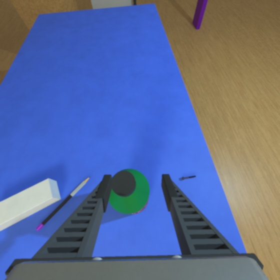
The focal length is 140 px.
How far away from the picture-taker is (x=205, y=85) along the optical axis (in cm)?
140.1

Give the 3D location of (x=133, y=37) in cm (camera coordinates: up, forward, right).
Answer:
(48.7, 66.1, -3.0)

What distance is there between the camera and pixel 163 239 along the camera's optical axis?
0.939 feet

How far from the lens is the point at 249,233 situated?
0.811 meters

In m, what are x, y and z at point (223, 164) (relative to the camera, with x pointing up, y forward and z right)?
(-0.180, 1.010, 0.607)

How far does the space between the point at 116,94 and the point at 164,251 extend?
1.494 feet

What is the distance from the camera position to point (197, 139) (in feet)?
1.286

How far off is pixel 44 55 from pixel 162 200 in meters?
0.769

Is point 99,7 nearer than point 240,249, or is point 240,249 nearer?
point 240,249

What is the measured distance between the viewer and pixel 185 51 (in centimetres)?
168.8

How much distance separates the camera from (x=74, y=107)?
0.467 m

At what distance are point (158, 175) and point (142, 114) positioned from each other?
0.198 metres

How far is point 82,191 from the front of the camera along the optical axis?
337mm

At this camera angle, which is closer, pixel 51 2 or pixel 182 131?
pixel 182 131

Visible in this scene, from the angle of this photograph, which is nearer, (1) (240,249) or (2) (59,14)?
(1) (240,249)

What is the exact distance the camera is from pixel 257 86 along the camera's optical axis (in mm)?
1366

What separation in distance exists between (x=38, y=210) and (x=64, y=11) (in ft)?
5.381

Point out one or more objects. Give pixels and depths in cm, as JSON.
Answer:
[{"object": "block", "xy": [28, 202], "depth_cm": 29.8}, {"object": "bottle", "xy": [126, 188], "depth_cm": 16.6}, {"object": "pencil", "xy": [61, 204], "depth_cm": 31.7}, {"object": "bolt", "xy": [188, 177], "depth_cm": 33.7}]
